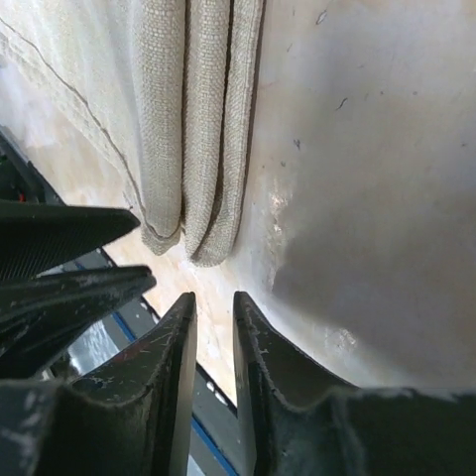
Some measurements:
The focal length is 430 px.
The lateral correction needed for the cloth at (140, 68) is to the left.
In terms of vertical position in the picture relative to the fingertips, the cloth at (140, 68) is further up.
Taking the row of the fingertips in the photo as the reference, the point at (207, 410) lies below it.
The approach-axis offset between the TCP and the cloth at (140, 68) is 30 mm.
